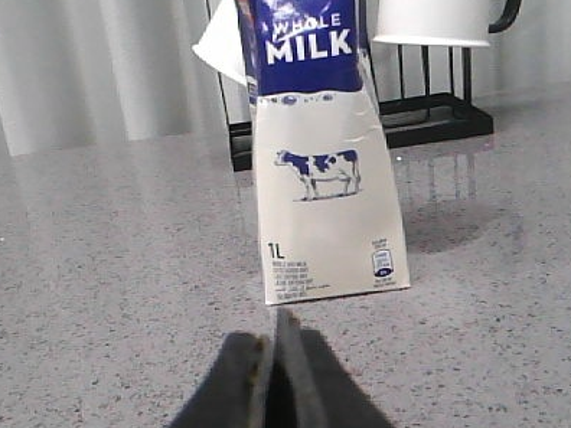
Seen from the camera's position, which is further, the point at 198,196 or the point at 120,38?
the point at 120,38

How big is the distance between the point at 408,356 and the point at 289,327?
19.9 centimetres

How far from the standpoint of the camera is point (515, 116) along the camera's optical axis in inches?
26.19

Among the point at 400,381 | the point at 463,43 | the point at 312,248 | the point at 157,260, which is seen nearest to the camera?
the point at 400,381

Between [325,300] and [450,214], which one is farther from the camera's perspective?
[450,214]

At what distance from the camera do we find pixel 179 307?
37.5 cm

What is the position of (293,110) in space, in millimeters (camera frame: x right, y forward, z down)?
(3, 313, -46)

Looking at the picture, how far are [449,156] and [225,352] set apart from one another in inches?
19.33

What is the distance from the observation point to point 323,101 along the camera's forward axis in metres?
0.312

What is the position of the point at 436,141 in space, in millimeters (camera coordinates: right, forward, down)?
(131, 616, -63)

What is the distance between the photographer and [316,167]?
1.070ft

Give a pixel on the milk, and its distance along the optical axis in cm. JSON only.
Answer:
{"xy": [316, 117], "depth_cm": 31.5}

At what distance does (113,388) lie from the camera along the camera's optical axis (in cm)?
30.9

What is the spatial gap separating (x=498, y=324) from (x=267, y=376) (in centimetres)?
24.1

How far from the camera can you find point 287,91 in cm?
31.0

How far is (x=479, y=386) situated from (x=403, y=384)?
2.9 cm

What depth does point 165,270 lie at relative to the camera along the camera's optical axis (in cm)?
42.6

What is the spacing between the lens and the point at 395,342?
31.6 centimetres
